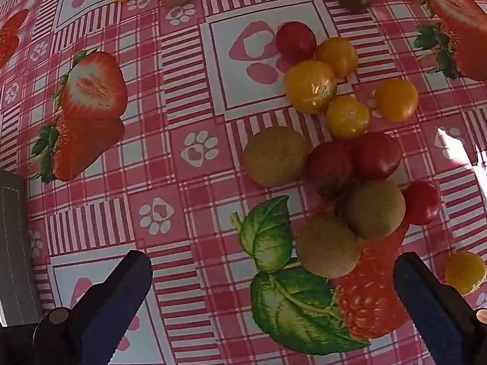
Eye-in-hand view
For a loop over y counting down from height-1 in top-left-origin pixel coordinates, which is reached first, the kiwi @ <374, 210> or the red tomato @ <376, 153>? Format: JSON
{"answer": "the kiwi"}
If I put my fingers on the right side of the red tomato @ <376, 153>, from the camera's view, are they between the red tomato @ <376, 153> and the round brownish-yellow fruit @ <275, 153>? Format: JSON
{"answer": "no"}
If this photo were printed on thin paper and held up to a light, would the round brownish-yellow fruit @ <275, 153> look to the right or left of the red tomato @ <376, 153> when seen from the front? Format: JSON
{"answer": "left"}
